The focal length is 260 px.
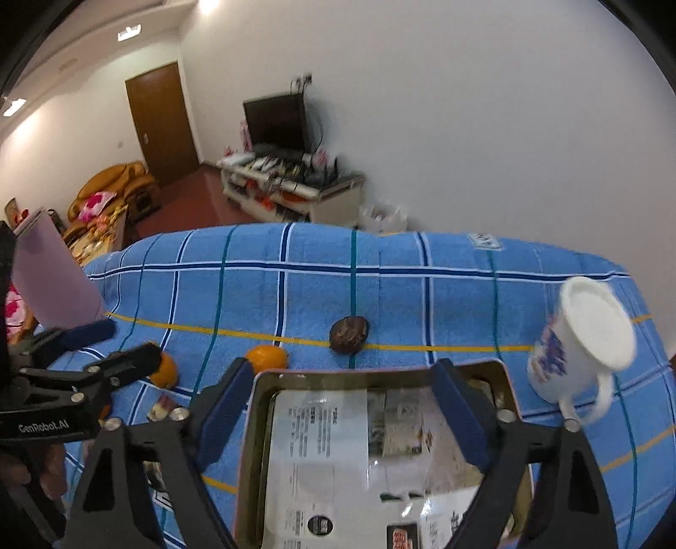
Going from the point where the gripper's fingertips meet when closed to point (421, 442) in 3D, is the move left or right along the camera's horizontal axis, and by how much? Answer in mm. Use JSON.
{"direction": "right", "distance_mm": 65}

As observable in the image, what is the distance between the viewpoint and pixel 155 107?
7.905ft

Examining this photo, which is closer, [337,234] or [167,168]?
[337,234]

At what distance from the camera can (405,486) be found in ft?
0.515

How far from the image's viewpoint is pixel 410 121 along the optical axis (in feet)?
3.345

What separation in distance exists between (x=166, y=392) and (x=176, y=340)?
72 millimetres

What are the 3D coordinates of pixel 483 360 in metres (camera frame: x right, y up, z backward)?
(0.115, -0.056, -0.181)

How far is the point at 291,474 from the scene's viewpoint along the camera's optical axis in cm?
17.0

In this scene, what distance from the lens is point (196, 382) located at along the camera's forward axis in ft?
0.765

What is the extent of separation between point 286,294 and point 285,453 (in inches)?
6.47

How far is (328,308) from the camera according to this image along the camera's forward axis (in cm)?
27.4

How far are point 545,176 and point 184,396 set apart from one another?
3.971 ft

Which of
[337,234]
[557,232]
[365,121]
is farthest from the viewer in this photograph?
[365,121]

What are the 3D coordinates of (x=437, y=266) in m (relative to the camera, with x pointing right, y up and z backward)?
(0.100, 0.026, -0.256)

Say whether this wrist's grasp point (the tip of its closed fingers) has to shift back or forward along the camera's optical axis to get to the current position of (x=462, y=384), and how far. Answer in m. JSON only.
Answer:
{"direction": "back", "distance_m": 0.040}

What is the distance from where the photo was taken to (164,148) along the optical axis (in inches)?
115.02

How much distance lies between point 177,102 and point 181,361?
4524 mm

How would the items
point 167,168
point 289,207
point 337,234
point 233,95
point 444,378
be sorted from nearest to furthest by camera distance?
point 444,378 → point 337,234 → point 289,207 → point 233,95 → point 167,168

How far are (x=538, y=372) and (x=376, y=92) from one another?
137.7 centimetres

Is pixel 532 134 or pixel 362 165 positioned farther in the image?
pixel 362 165

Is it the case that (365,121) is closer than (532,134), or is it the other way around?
(532,134)

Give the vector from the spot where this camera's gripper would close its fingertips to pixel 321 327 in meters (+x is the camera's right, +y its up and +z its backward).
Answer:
(-0.022, -0.002, -0.144)

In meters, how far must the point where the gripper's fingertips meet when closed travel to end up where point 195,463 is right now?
0.088

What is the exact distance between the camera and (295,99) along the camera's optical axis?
125.3 centimetres

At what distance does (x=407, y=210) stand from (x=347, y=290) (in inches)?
48.72

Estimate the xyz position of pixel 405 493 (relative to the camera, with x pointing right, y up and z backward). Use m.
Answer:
(0.050, -0.157, -0.153)

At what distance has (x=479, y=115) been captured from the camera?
2.499 ft
